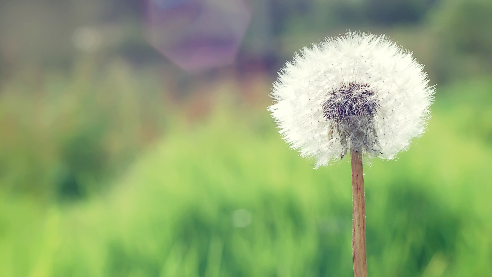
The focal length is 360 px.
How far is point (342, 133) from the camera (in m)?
0.096
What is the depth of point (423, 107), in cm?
9.9
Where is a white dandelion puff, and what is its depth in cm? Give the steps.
Location: (351, 98)
Opposite edges: (268, 109), (434, 89)
Apparent size = √((434 − 268)² + (109 − 89)²) = 167 px
True size ≈ 4.5 cm
Depth = focal length × true size ÷ apparent size = 360 × 4.5 ÷ 167 = 9.7 cm
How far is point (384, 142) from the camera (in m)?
0.097
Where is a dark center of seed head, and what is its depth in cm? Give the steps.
Location: (354, 116)
Opposite edges: (345, 85), (372, 155)
Apparent size = √((372 − 345)² + (155 − 85)²) = 75 px
True size ≈ 2.0 cm
Depth = focal length × true size ÷ apparent size = 360 × 2.0 ÷ 75 = 9.6 cm
